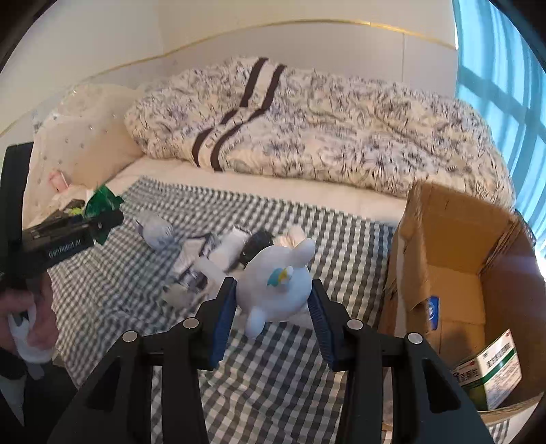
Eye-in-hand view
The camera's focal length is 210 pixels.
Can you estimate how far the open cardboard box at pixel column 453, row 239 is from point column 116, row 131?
1278 mm

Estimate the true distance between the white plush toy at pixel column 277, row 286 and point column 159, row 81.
1872 mm

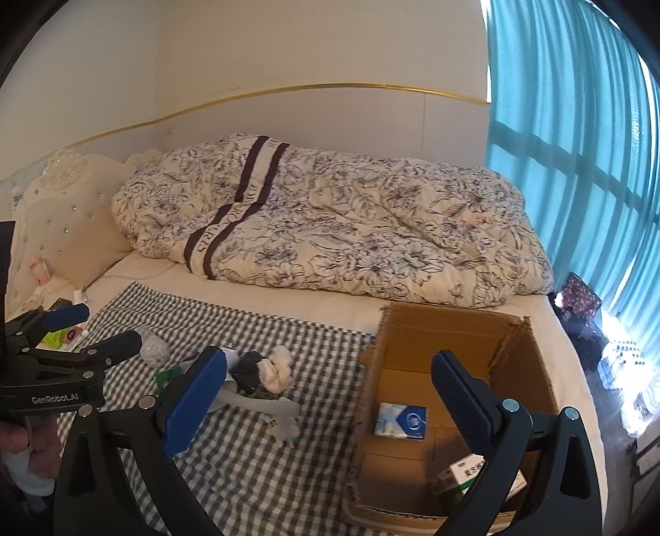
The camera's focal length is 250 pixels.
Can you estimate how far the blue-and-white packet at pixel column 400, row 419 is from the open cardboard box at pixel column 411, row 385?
80 mm

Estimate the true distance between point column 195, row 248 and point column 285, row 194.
398 mm

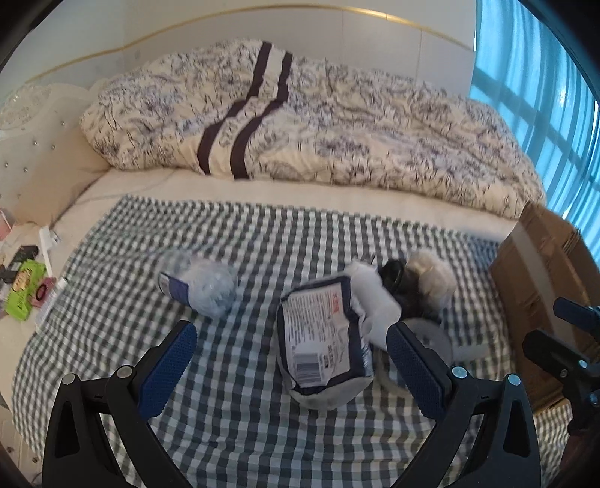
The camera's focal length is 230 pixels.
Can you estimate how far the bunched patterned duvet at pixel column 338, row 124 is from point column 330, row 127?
40 mm

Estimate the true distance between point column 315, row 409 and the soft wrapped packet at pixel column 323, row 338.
71 mm

